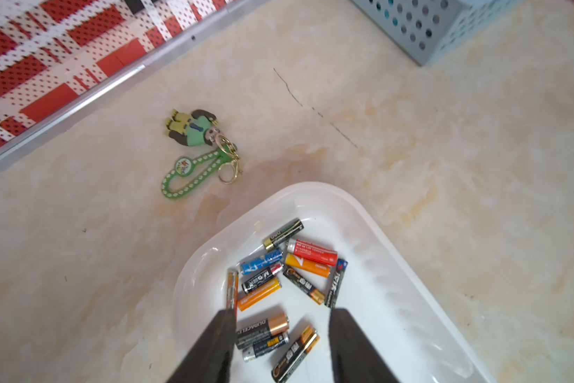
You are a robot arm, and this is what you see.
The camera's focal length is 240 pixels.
- Up/down (gripper camera) from the gripper's centerline to the rubbery green keychain: up
- the rubbery green keychain sideways distance from gripper (centimeters): left: 9.2
- left or right from the gripper to the batteries: right
- the rubbery green keychain approach depth from fingertips (centimeters): 20.2
